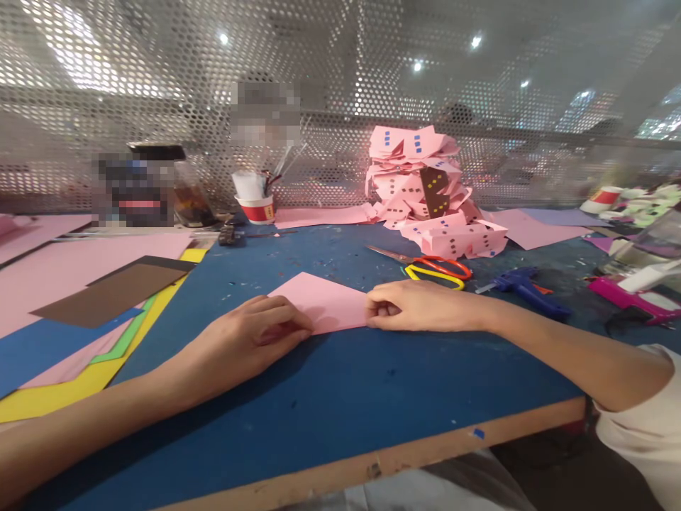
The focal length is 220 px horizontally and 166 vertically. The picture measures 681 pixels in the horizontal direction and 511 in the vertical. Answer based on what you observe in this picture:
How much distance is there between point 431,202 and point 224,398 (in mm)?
454

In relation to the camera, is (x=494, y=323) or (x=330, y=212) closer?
(x=494, y=323)

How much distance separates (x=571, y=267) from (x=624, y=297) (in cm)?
11.8

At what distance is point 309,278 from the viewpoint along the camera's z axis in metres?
0.353

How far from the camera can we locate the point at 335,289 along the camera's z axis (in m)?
0.329

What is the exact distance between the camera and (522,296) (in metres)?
0.289

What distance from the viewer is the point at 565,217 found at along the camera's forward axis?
1.890 ft

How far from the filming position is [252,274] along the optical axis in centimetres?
36.6

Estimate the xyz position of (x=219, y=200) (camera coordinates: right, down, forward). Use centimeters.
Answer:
(-27.8, -17.1, 57.7)

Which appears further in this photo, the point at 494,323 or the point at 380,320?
the point at 380,320

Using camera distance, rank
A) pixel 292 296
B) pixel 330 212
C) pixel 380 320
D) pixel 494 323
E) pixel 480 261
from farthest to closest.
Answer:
1. pixel 330 212
2. pixel 480 261
3. pixel 292 296
4. pixel 380 320
5. pixel 494 323

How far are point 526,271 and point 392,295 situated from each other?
26.7 cm

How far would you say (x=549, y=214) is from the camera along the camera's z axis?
59.2 centimetres

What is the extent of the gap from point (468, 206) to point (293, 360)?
518 mm

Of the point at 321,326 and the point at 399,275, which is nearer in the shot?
the point at 321,326

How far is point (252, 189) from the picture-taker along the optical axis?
0.461 meters

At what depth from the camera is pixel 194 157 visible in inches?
19.35

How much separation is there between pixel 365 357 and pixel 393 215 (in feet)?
1.249

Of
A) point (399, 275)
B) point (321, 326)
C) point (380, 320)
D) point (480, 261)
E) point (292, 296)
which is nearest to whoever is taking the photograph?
point (380, 320)

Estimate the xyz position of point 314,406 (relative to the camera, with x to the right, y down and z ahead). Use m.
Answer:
(-0.021, 0.174, 0.197)

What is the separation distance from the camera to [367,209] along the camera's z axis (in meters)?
0.570

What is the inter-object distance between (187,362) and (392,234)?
40.7 cm

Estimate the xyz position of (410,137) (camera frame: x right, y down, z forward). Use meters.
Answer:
(0.132, -0.292, 0.404)
